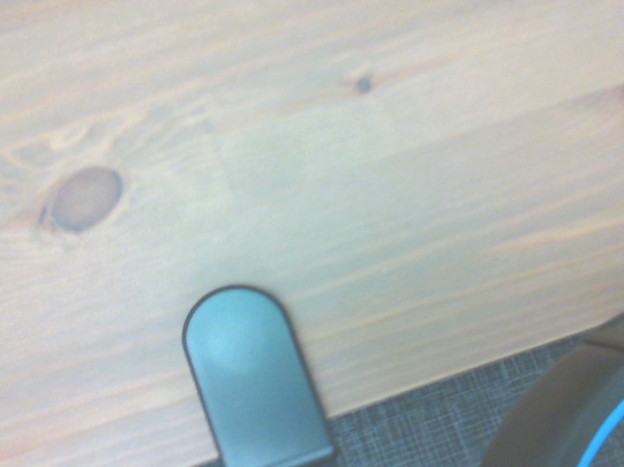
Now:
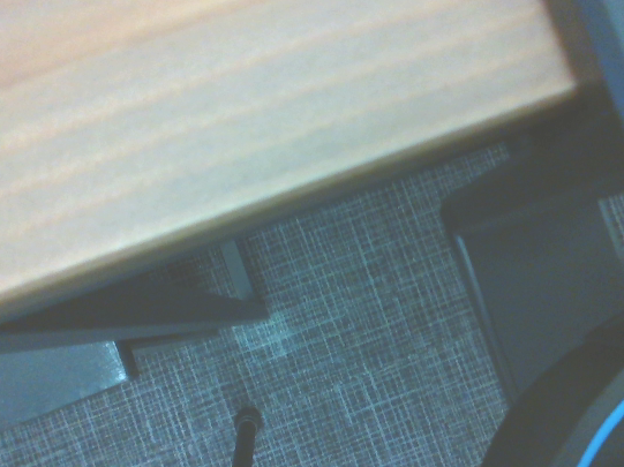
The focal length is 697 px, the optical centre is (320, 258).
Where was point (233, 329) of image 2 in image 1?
hidden
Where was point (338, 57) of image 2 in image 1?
[140, 454]
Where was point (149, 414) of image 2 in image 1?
out of view
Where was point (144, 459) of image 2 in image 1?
out of view
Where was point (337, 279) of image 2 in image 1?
hidden
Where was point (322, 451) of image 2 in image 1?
out of view
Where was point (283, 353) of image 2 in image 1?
hidden
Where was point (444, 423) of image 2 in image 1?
out of view
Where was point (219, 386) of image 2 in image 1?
hidden
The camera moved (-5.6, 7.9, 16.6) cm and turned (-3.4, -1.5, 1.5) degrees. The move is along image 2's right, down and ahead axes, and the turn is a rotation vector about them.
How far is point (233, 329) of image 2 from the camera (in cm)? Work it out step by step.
Same point in image 1: hidden, so can't triangulate
Estimated depth ~ 83.3 cm
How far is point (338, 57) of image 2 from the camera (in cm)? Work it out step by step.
Same point in image 1: (140, 454)
Lens distortion: small
Corrected for the turn = (140, 454) rotated by (3.4, 1.5, -1.5) degrees = (166, 413)
Parallax in y = 413 - 57 = 356 px
Pixels from centre = 413 - 258 = 155 px
Depth = (focal length * move down - pixels from centre * move ahead) / parallax = (697 * 7.9 - 155 * 16.6) / 356 = (5506.3 - 2573) / 356 = 2933.3 / 356 = 8.2 cm
